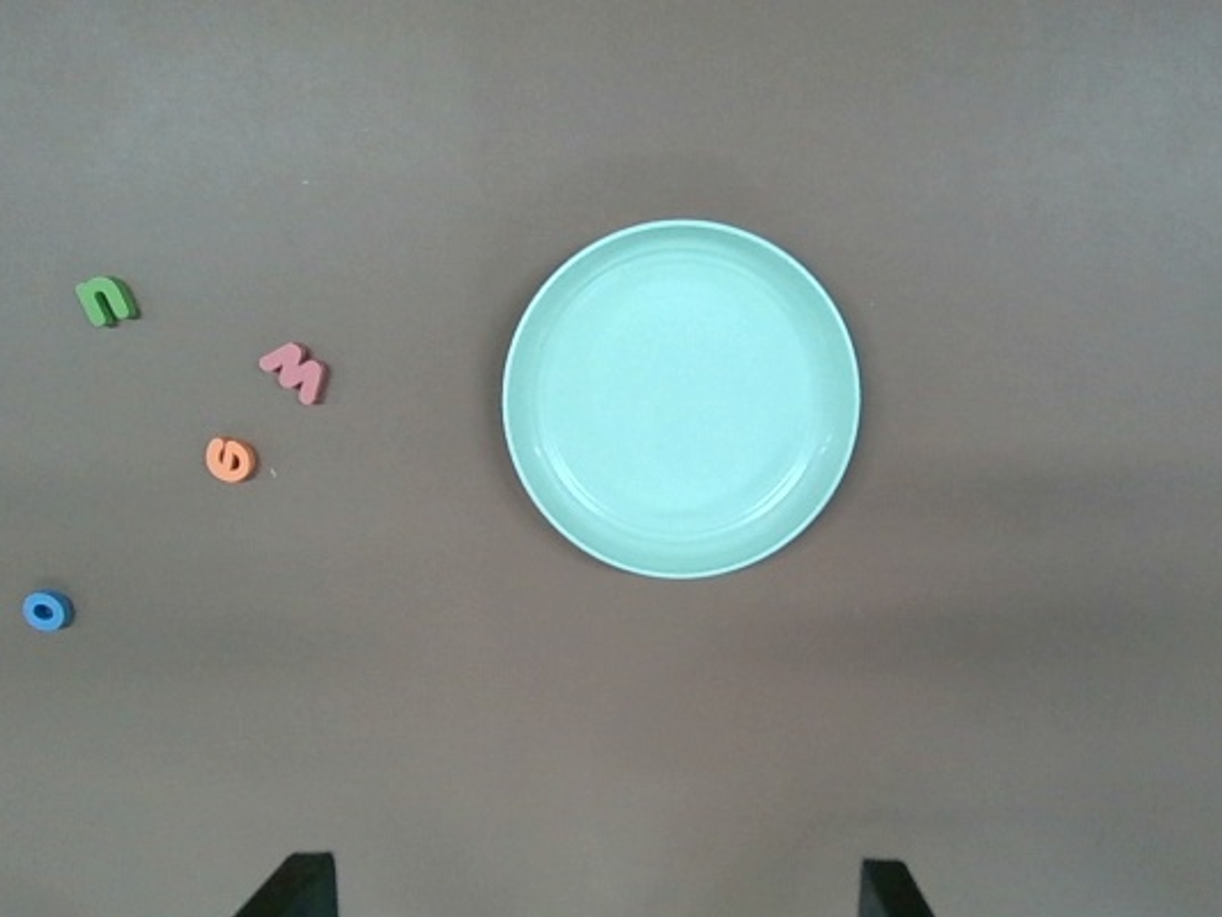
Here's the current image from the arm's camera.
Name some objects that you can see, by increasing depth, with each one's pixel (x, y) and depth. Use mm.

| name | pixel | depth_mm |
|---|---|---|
| green letter n | [104, 299] | 492 |
| light turquoise plate | [681, 398] | 512 |

